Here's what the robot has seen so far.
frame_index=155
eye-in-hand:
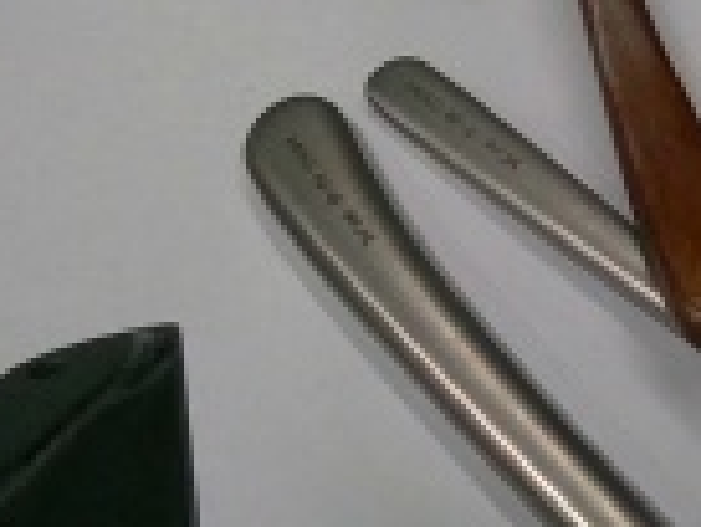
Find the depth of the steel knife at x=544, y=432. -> 14.7 cm
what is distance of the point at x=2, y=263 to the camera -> 19.8 cm
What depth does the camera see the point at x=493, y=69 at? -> 19.5 cm
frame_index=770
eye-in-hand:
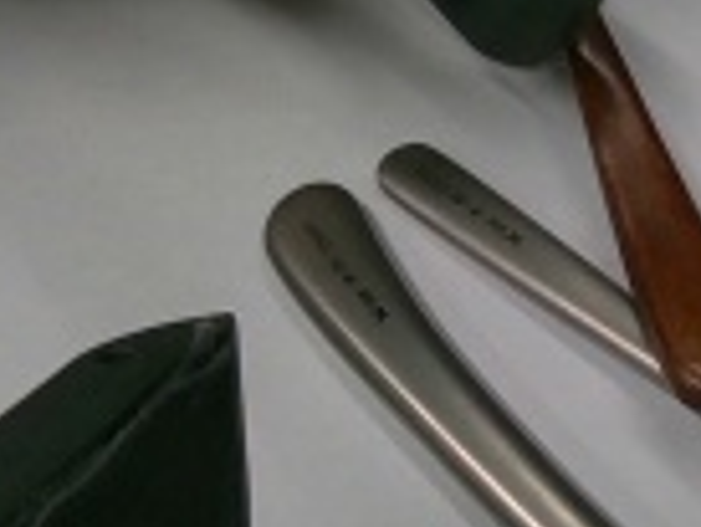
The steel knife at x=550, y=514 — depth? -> 15.4 cm
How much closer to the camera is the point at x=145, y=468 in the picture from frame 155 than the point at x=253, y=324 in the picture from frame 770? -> 11.6 cm
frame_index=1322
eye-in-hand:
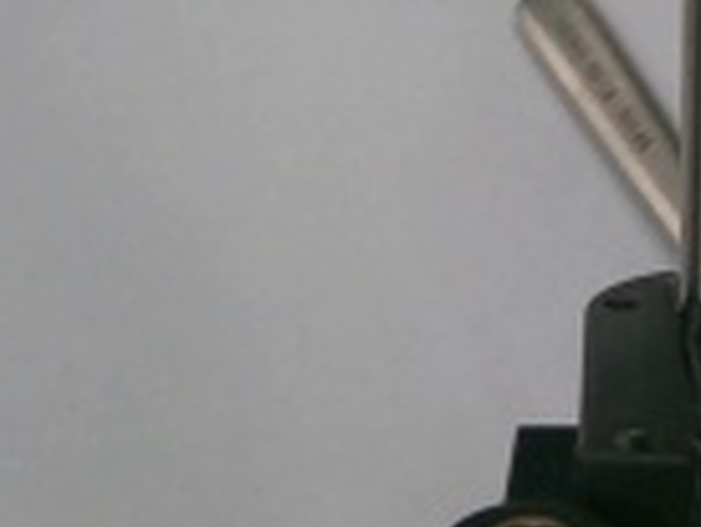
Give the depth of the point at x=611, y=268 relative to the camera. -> 17.7 cm
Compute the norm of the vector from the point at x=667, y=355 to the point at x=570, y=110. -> 10.8 cm
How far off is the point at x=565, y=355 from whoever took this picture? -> 17.6 cm
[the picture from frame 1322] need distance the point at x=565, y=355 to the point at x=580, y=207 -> 2.5 cm
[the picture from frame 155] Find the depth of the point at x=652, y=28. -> 17.8 cm
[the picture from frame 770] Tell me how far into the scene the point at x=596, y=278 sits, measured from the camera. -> 17.6 cm
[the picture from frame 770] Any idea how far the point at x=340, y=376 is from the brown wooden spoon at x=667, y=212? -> 5.9 cm
